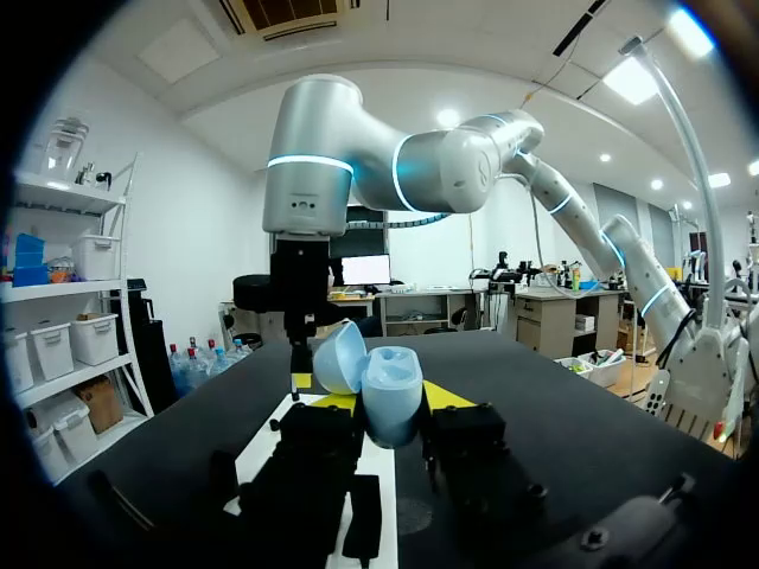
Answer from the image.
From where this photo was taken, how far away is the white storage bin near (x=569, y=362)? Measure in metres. approximately 1.309 meters
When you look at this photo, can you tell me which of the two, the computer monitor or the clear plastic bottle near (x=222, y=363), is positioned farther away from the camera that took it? the computer monitor
